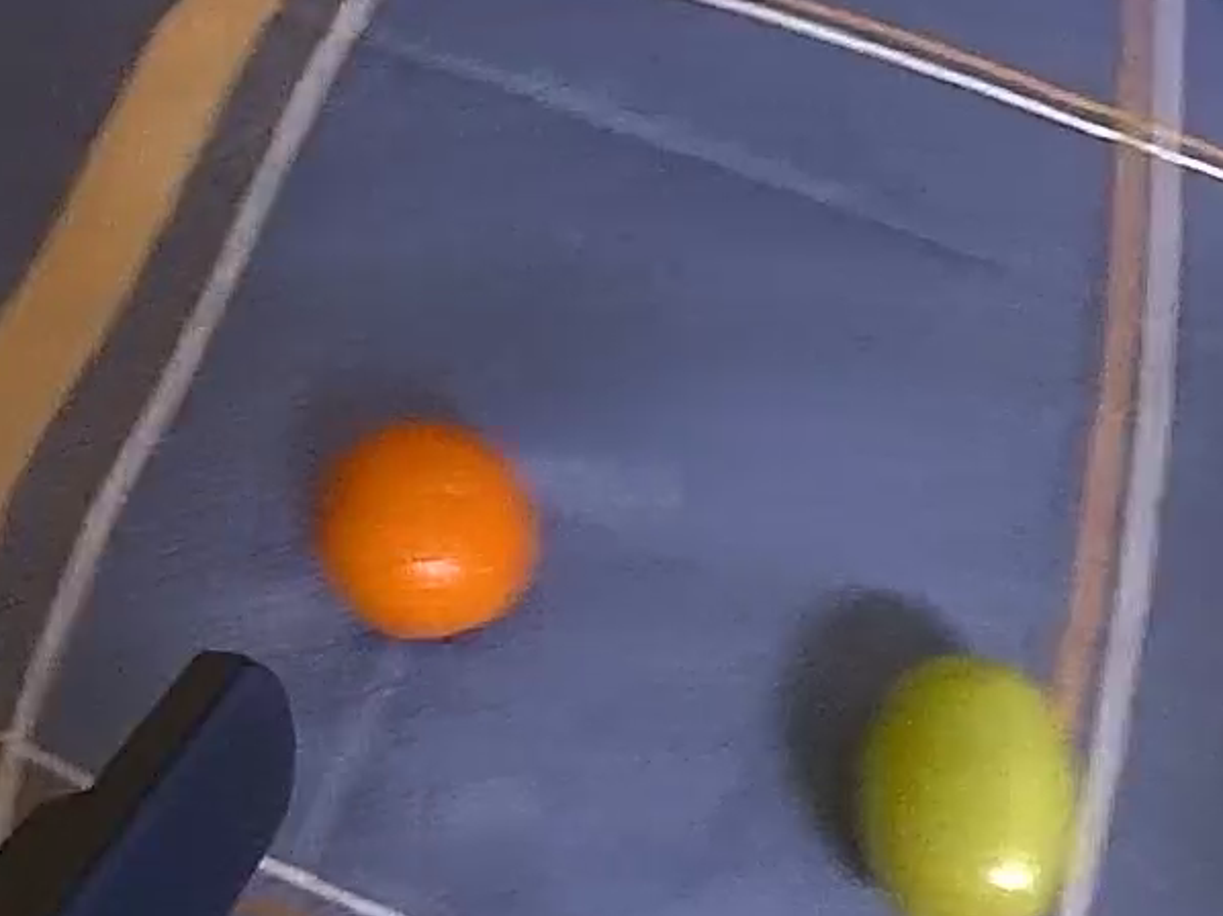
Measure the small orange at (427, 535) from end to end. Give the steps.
True size ≈ 3.7 cm
Endpoints: (427, 424), (427, 638)
Size in pixels = 638 − 424 = 214 px
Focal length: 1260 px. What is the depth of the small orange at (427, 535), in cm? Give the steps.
Depth = focal length × true size / size in pixels = 1260 × 3.7 / 214 = 21.8 cm
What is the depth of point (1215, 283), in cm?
29.0
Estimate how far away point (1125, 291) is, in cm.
28.5
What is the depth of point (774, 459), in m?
0.249
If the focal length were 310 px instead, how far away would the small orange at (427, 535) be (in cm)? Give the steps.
Depth = focal length × true size / size in pixels = 310 × 3.7 / 214 = 5.4 cm
